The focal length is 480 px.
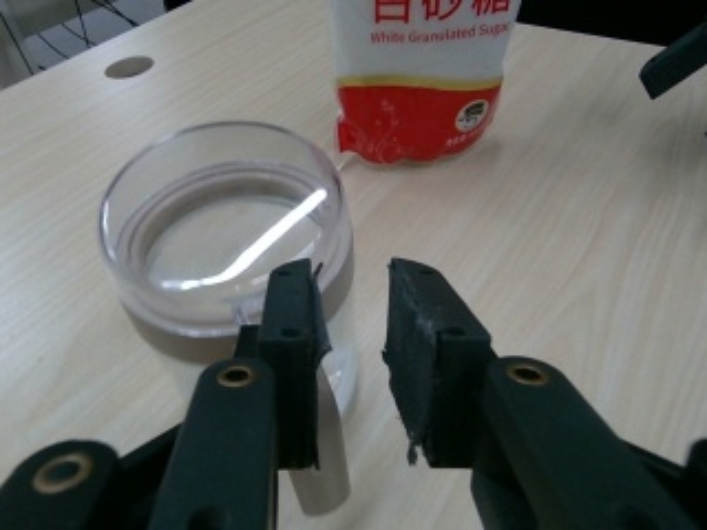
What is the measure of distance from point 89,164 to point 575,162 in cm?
34.2

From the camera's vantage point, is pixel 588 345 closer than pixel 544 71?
Yes

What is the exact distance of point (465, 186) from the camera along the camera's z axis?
0.313 metres

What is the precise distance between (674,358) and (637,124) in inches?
7.76

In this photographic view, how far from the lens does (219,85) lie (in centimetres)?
41.8

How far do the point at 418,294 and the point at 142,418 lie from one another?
168 mm

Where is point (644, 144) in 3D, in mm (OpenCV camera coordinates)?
(193, -80, 335)

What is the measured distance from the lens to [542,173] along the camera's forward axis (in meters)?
0.320

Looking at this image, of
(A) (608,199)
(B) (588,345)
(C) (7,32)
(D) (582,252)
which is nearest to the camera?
(B) (588,345)

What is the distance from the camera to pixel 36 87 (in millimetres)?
429

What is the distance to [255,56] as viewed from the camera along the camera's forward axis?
45.5cm

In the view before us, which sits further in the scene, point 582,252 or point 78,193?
point 78,193

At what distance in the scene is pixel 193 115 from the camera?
38.4cm

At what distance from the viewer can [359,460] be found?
19.6 centimetres

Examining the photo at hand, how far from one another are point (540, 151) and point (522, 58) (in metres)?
0.144

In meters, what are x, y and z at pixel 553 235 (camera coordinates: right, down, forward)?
(0.112, -0.017, 0.281)

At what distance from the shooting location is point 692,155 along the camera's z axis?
1.065ft

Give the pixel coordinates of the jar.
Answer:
(226, 237)
